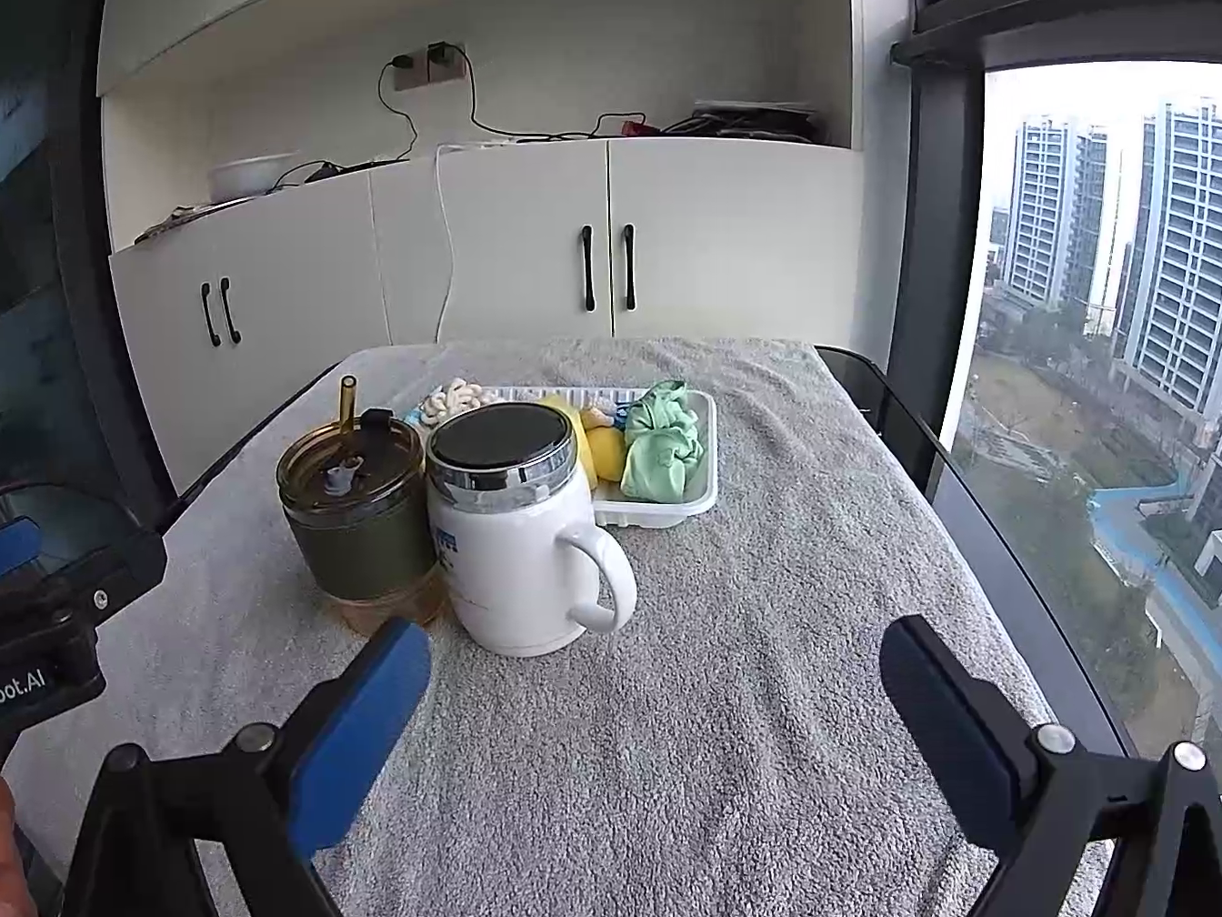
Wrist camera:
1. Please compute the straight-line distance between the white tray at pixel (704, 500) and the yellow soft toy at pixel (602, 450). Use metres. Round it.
0.10 m
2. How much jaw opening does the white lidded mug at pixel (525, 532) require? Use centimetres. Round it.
9 cm
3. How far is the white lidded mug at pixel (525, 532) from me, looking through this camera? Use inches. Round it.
10 in
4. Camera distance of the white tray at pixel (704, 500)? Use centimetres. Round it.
37 cm
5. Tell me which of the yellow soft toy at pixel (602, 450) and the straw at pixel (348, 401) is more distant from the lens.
The yellow soft toy
